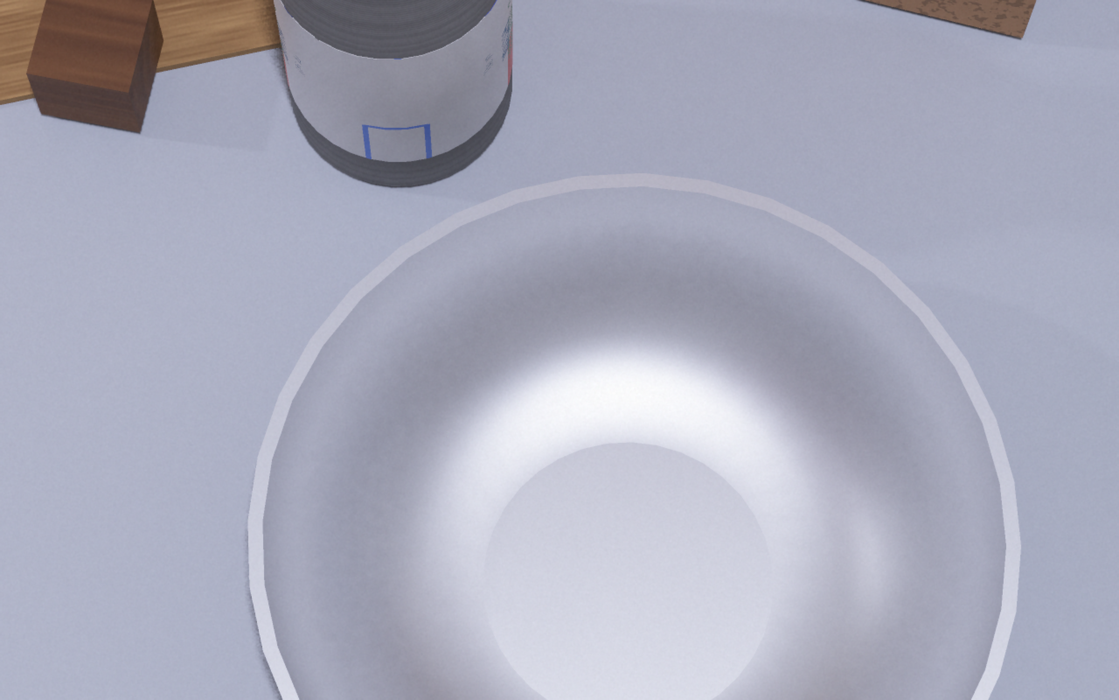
Query: What's the depth to point (825, 528)?
Result: 27.4 in.
Query: Find the depth of the block seen at (96, 60).
Result: 27.8 in.
Query: Need depth of point (858, 304) from the camera.
Result: 26.9 in.
Query: what is distance of point (1112, 197) to the camera
Result: 28.6 in.
Query: Quick one: depth of point (742, 242)?
Result: 27.1 in.
Query: If I'm looking through this camera, how far away is point (648, 350)?
Result: 27.7 in.
Query: Tell me how far it is between the block seen at (96, 60) and point (648, 350).
Result: 5.4 in.
Query: I'd like to know the distance between point (980, 17) and point (858, 304).
Result: 3.4 in.
